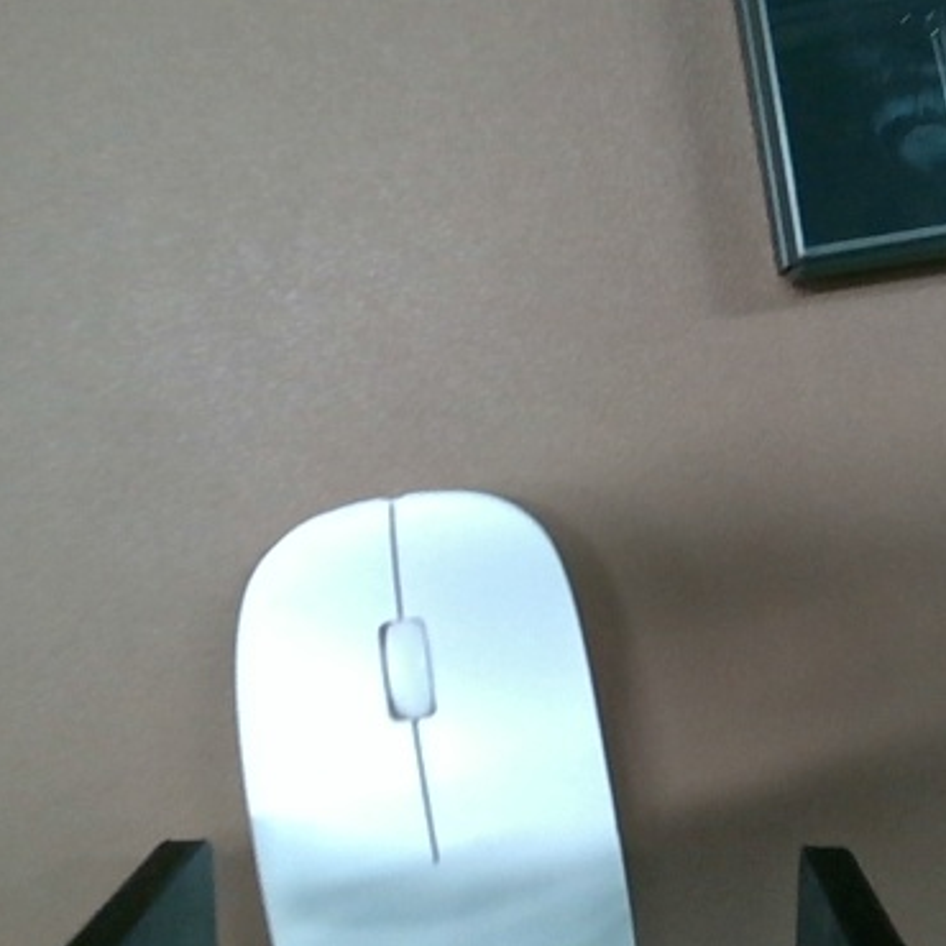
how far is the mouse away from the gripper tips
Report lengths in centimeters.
1.6 cm.
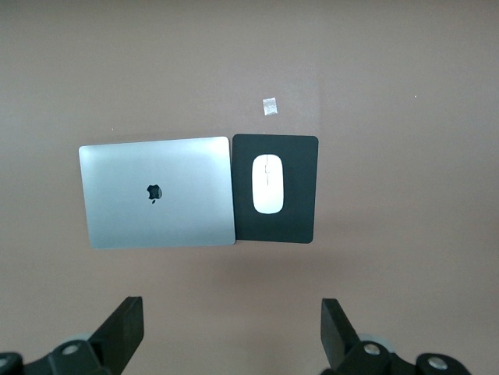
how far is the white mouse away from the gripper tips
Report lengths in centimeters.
42.5 cm.
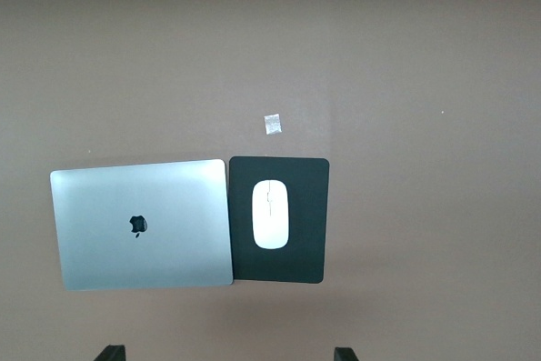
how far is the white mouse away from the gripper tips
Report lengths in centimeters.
42.8 cm.
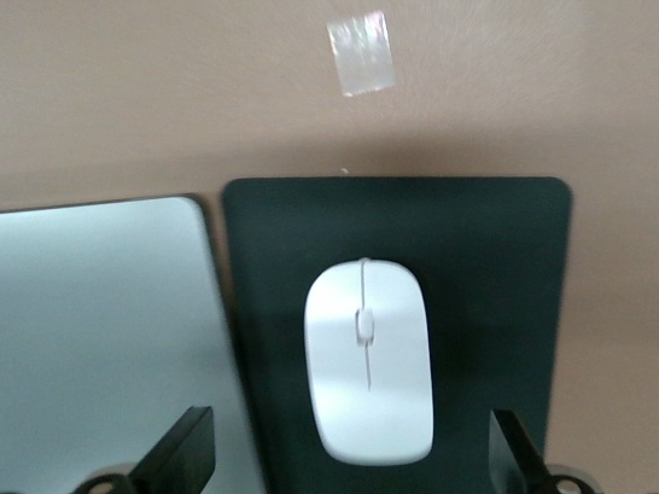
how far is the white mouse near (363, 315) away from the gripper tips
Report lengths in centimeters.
6.2 cm.
